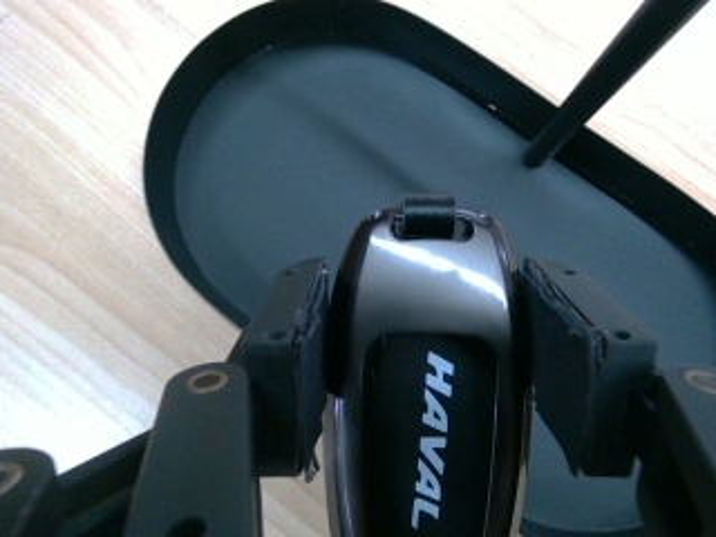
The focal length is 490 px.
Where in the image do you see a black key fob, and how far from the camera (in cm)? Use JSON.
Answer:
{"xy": [426, 370], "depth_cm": 8.3}

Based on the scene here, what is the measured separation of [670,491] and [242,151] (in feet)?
0.726

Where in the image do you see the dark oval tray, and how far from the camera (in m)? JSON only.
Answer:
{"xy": [249, 168], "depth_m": 0.239}

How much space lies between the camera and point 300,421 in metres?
0.073

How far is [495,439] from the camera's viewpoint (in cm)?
8.3

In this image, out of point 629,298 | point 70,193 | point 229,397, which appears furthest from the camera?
point 70,193

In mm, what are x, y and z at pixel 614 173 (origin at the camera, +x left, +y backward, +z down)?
(-118, -216, -44)

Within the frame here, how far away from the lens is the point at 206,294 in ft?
0.725

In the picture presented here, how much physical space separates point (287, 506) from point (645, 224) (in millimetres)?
211

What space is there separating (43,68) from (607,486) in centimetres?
33.6

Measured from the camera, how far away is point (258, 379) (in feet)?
0.232

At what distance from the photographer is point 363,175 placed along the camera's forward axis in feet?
0.773

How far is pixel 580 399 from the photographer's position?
0.231 feet

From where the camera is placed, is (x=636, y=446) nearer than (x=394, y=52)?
Yes

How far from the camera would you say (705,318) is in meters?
0.218

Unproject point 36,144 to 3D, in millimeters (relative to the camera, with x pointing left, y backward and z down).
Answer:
(157, -245, -61)

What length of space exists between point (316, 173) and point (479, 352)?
17.0 cm

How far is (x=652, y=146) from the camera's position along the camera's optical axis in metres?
0.231

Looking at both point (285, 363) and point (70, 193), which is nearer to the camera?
point (285, 363)
